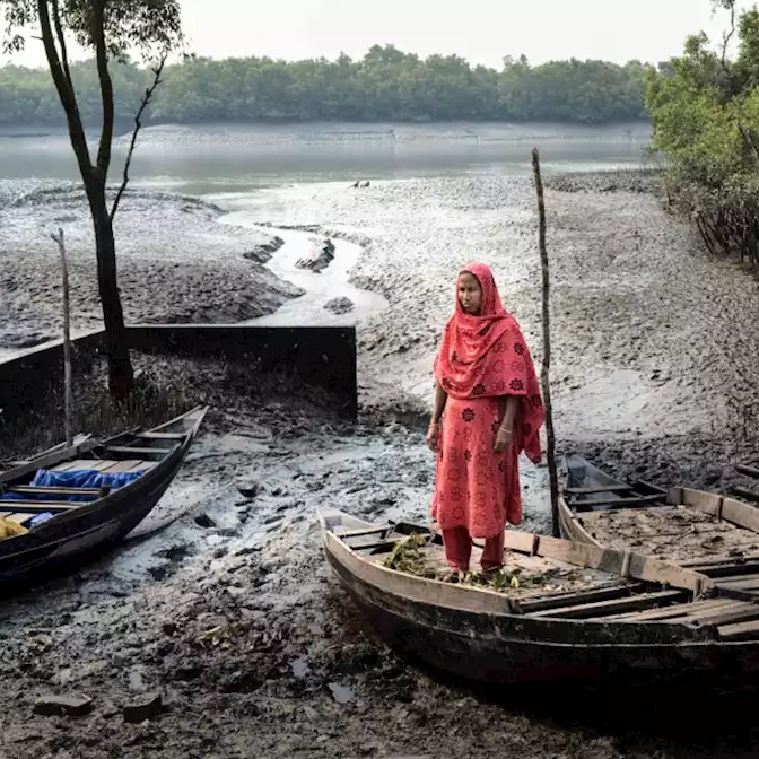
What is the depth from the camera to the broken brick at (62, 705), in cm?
710.9
